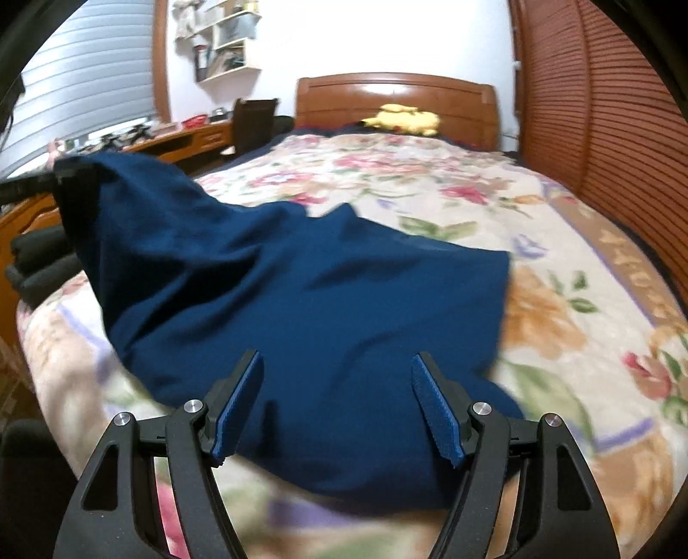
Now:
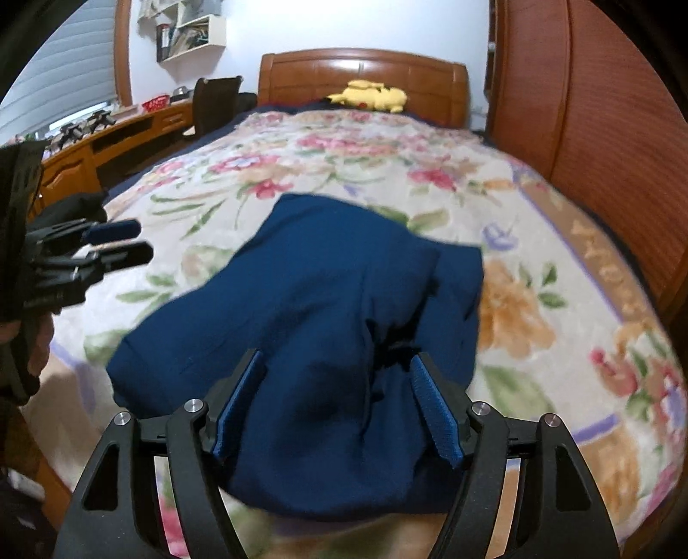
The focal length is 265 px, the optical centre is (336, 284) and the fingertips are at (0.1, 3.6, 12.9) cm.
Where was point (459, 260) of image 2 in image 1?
[484, 264]
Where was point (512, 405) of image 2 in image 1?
[543, 405]
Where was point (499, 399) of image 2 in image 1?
[531, 399]
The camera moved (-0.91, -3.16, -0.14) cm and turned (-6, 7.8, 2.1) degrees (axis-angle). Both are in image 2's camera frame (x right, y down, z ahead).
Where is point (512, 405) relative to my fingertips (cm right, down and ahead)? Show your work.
In image 1: (543, 405)
Lens distortion: large, but it mostly cancels out here
Without the rotation = (543, 405) rotated by (6, -7.8, -2.1) degrees = (487, 358)
Disparity in y = 358 - 405 = -47 px
Pixels from centre = 358 - 284 = 74 px
Depth = (focal length * move down - pixels from centre * move ahead) / disparity = (265 * (-3.16) - 74 * (-0.14)) / (-47) = (-837.4 - (-10.36)) / (-47) = -827.04 / (-47) = 17.6 cm
Right of the camera ≈ 15.4 cm
Down from the camera ≈ 10.6 cm
From the fingertips = (right, down, depth) - fingertips = (15.4, 10.6, 17.6) - (0.1, 3.6, 12.9) = (15.3, 7.0, 4.7) cm
Between the fingers? no
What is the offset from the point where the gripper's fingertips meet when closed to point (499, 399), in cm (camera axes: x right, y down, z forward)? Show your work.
In image 1: (531, 399)
Lens distortion: large, but it mostly cancels out here
Without the rotation = (531, 399) rotated by (6, -7.8, -2.1) degrees = (478, 354)
Disparity in y = 354 - 399 = -45 px
Pixels from centre = 354 - 284 = 70 px
Depth = (focal length * move down - pixels from centre * move ahead) / disparity = (265 * (-3.16) - 70 * (-0.14)) / (-45) = (-837.4 - (-9.8)) / (-45) = -827.6 / (-45) = 18.4 cm
Right of the camera ≈ 14.3 cm
Down from the camera ≈ 10.1 cm
From the fingertips = (right, down, depth) - fingertips = (14.3, 10.1, 18.4) - (0.1, 3.6, 12.9) = (14.2, 6.5, 5.5) cm
Between the fingers? no
